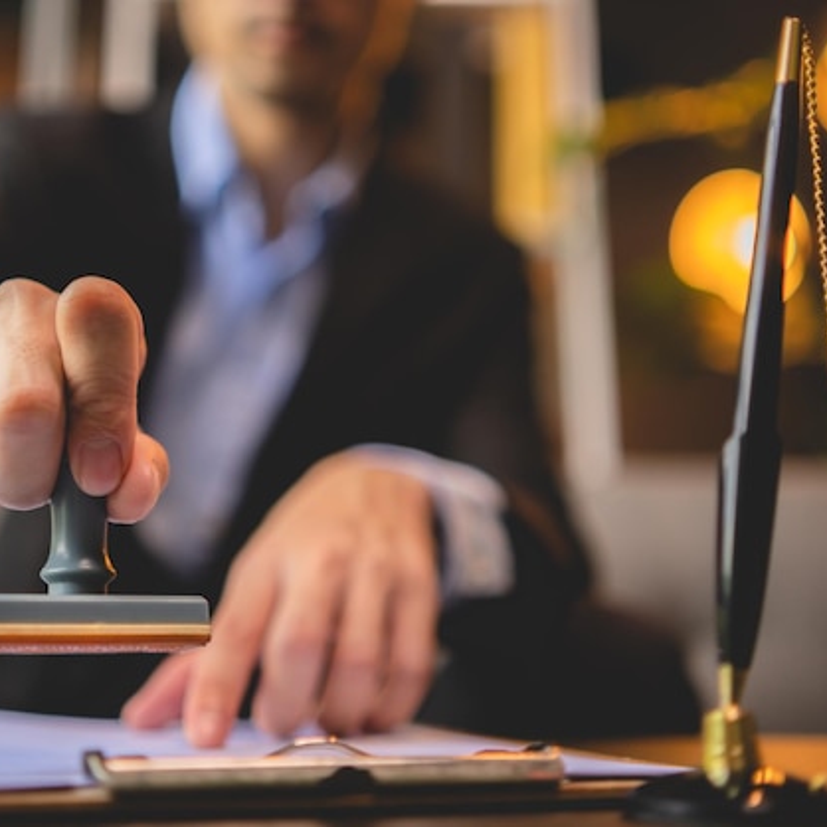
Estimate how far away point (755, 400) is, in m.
0.27
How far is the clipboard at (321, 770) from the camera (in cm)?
26.0
